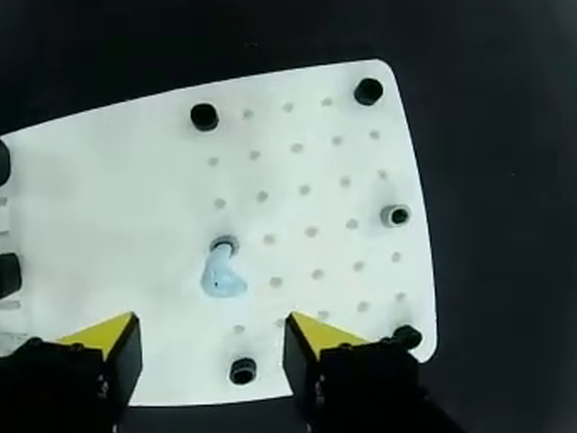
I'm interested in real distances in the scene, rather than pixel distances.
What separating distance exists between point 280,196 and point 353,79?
0.069 metres

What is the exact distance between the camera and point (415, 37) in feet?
0.576

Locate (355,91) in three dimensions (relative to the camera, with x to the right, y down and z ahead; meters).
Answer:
(0.034, -0.059, 0.162)

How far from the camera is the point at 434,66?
0.578 feet

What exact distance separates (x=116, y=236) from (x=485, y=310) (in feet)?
0.666

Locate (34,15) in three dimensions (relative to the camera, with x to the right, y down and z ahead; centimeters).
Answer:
(-16.0, -13.1, 15.7)

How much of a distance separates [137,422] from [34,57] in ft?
0.739

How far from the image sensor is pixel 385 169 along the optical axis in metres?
0.167

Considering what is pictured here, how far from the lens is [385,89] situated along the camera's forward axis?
167 millimetres

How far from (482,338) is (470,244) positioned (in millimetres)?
57

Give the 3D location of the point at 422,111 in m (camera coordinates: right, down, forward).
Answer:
(0.073, -0.054, 0.175)

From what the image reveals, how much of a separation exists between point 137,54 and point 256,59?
0.064 metres

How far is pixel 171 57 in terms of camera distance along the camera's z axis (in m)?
0.164

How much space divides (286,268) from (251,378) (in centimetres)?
5.4

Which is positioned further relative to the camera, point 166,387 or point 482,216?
point 482,216

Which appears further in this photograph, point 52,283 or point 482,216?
point 482,216

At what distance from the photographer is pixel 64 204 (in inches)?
5.99

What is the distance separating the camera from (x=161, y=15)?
16.4 cm

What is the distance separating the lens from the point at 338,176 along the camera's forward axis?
0.540ft

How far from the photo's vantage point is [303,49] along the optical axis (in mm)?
170
